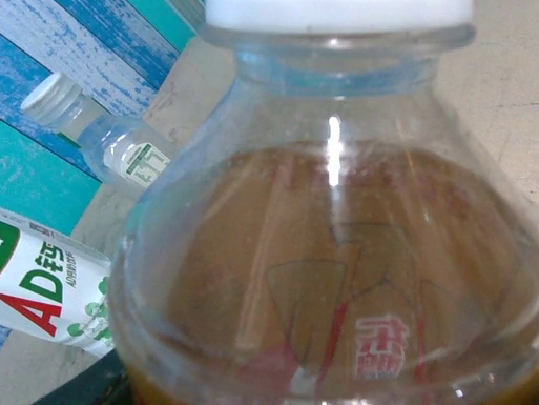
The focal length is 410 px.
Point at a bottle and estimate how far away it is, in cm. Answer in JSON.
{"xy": [125, 153], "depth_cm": 32.8}
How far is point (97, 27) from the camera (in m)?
0.62
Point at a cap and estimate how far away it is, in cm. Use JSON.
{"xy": [58, 92], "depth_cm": 29.5}
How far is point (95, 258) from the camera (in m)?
0.29
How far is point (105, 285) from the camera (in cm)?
28.4
